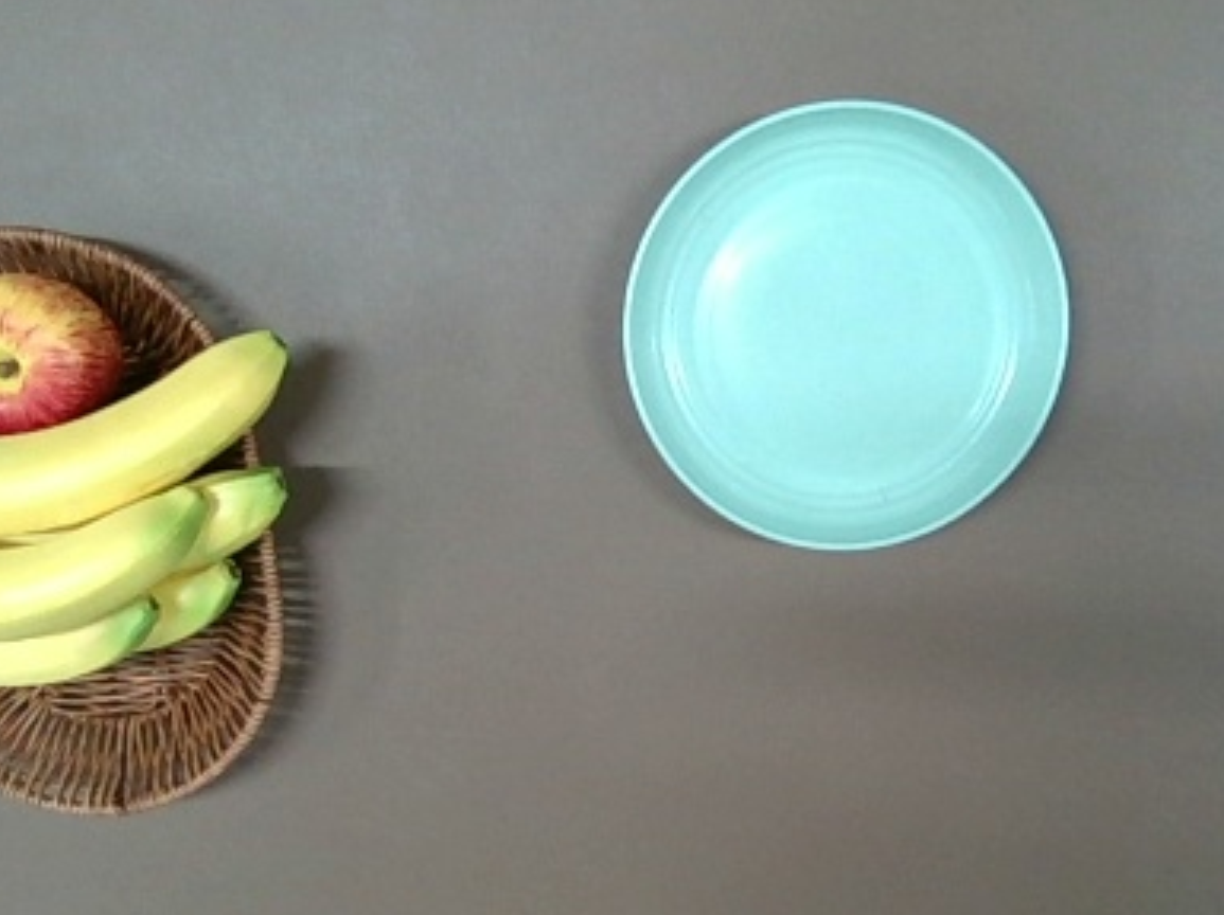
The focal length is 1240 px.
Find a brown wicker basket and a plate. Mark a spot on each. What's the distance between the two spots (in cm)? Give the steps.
Brown wicker basket: at (128, 738), depth ≈ 61.0 cm
Plate: at (850, 312), depth ≈ 56.5 cm
Difference in the image plane ≈ 40.7 cm
Depth difference = 61.0 − 56.5 = 4.5 cm
Total distance = √(difference in the image plane² + depth difference²) = √(40.7² + 4.5²) = 40.9 cm
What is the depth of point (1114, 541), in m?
0.592
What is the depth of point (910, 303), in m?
0.563
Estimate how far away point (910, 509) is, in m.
0.576
